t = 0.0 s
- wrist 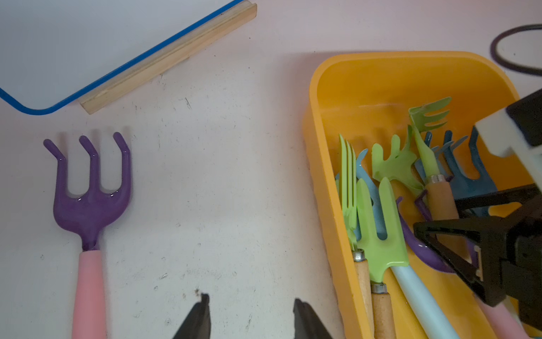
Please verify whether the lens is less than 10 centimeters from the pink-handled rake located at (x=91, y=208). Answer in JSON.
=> {"estimate": false}
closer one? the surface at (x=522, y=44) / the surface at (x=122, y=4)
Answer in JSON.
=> {"estimate": "surface at (x=122, y=4)"}
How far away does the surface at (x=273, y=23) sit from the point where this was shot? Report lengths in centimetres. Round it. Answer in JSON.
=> {"estimate_cm": 35}
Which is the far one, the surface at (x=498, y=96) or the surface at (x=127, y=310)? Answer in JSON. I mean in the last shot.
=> {"estimate": "surface at (x=498, y=96)"}
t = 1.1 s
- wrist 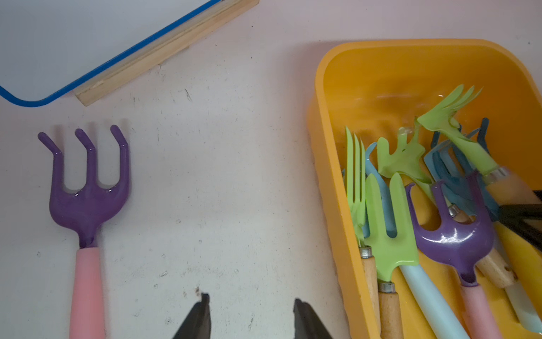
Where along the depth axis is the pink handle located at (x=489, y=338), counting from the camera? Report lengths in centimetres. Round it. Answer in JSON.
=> {"estimate_cm": 24}
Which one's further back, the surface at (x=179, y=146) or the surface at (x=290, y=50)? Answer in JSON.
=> {"estimate": "surface at (x=290, y=50)"}
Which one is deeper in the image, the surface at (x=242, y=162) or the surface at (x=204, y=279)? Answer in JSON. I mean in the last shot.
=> {"estimate": "surface at (x=242, y=162)"}
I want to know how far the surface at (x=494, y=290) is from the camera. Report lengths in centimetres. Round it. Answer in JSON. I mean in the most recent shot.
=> {"estimate_cm": 28}
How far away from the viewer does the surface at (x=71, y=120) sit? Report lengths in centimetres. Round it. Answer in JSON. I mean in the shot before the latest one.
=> {"estimate_cm": 24}
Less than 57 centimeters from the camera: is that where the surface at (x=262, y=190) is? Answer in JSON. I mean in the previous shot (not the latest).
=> {"estimate": true}
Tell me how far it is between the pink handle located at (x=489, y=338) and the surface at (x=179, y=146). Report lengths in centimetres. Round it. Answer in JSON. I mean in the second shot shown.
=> {"estimate_cm": 35}
